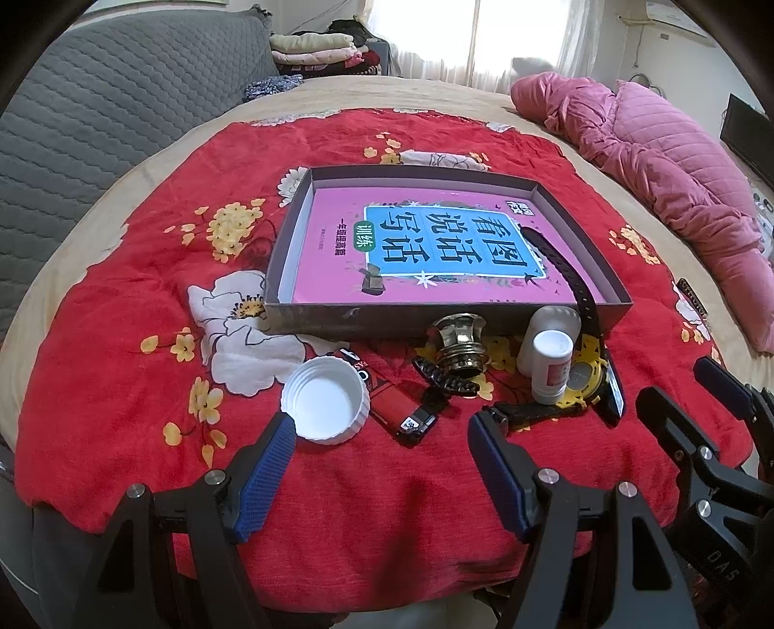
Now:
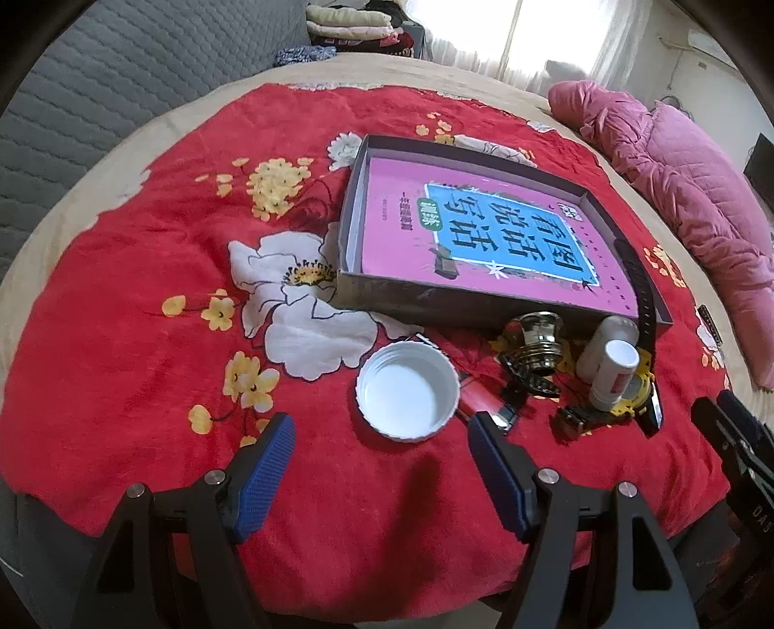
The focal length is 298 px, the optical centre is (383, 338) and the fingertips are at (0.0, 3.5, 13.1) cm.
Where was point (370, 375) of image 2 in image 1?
[295, 389]
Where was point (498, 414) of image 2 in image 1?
[412, 417]
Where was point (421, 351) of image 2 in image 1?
[336, 364]
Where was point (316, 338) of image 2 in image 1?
[250, 361]
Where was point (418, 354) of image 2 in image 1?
[334, 367]
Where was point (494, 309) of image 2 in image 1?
[421, 317]
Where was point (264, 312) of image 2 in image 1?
[211, 343]
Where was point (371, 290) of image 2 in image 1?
[294, 315]
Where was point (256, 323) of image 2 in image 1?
[208, 353]
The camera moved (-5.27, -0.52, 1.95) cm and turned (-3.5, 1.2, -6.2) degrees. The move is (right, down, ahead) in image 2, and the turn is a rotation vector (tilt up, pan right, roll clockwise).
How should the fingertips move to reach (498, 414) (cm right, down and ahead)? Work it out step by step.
Match in image 1: (412, 417)
Lens distortion: too large to triangulate
Depth ≈ 14.8 cm
Right of the camera ≈ 6.1 cm
Down from the camera ≈ 4.1 cm
From the fingertips = (right, down, depth) - fingertips = (6.1, 4.1, 14.8) - (0.0, 3.5, 13.1) = (6.1, 0.6, 1.7) cm
Between the fingers? no
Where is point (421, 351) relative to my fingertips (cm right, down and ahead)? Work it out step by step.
Match in image 1: (336, 364)
Lens distortion: small
Corrected for the turn = (336, 364) rotated by (3.5, -1.2, 6.2) degrees = (328, 340)
Parallax in x = 328 - 421 = -93 px
Pixels from centre = 328 - 383 = -55 px
Depth = (focal length * move right - pixels from centre * move ahead) / parallax = (298 * (-5.27) - (-55) * 1.95) / (-93) = (-1570.46 - (-107.25)) / (-93) = -1463.21 / (-93) = 15.7 cm
Right of the camera = (x - centre x) * depth / focal length = (421 - 383) * 15.7 / 298 = 2.0 cm
Down from the camera = (y - centre y) * depth / focal length = (351 - 338) * 15.7 / 298 = 0.7 cm
From the fingertips = (right, down, depth) - fingertips = (2.0, 0.7, 15.7) - (0.0, 3.5, 13.1) = (2.0, -2.8, 2.6) cm
Between the fingers? no
